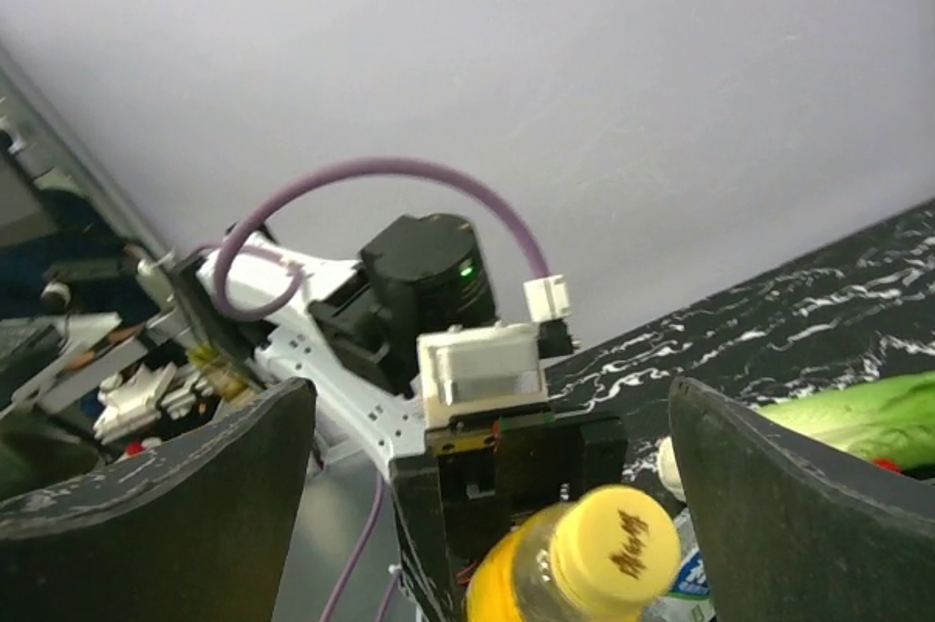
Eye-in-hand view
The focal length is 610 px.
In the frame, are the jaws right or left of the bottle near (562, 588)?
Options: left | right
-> left
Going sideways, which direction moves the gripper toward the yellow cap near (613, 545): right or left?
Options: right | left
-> right
